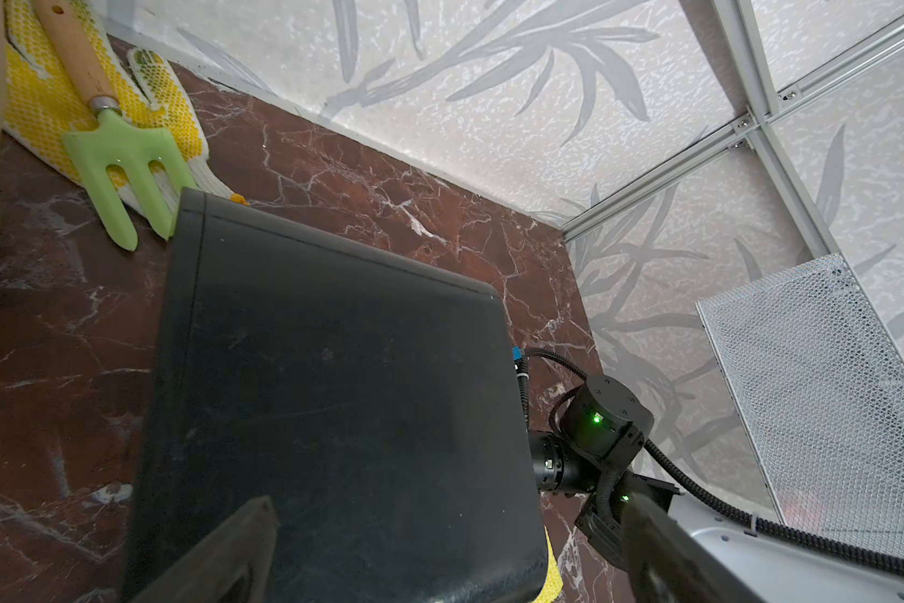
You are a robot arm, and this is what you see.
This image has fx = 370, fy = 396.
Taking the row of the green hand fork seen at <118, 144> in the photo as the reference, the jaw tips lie below it.
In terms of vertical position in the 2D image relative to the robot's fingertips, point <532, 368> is further up.
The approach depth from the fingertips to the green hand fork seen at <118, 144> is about 24.3 centimetres.
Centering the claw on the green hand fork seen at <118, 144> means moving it 25.3 centimetres to the left and 6.7 centimetres up.
